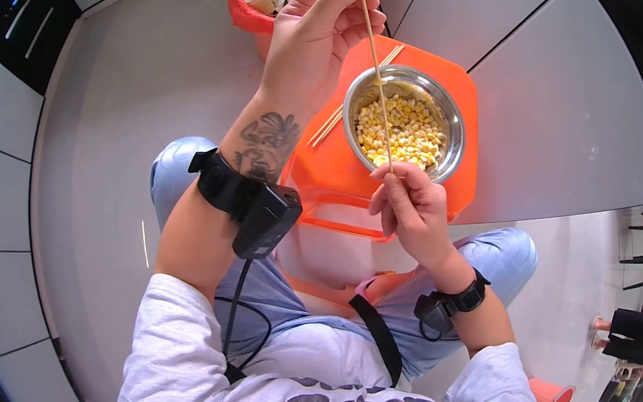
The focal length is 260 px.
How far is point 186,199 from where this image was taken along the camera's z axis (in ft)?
0.69

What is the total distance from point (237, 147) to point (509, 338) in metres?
0.43

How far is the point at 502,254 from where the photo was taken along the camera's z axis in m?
0.33

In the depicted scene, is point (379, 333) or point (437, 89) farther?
point (379, 333)

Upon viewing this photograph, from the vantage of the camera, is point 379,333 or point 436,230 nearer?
point 436,230

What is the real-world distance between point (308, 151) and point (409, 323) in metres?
0.33

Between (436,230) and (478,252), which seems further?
(478,252)

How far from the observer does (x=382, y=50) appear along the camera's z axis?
368mm

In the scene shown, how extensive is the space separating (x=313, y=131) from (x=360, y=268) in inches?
22.52

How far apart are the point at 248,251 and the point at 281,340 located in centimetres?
22.5

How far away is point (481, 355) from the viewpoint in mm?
265

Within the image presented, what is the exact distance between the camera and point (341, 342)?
356 millimetres

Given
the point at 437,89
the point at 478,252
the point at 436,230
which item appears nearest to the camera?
the point at 436,230

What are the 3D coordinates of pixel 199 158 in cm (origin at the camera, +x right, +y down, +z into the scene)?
(-10.1, -3.3, 19.6)

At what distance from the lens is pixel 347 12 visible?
0.17 meters

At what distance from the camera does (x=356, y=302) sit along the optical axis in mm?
524

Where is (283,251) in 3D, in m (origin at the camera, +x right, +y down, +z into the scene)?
(-0.116, 0.153, 0.772)

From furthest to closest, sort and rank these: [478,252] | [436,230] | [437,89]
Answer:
[478,252], [437,89], [436,230]

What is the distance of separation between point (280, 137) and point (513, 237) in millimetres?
388

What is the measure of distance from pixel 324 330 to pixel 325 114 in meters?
0.33

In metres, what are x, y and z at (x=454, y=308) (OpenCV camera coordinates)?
(0.170, 0.144, 0.286)

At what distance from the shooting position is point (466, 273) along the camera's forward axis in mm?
270

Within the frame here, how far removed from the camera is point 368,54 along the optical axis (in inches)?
14.43
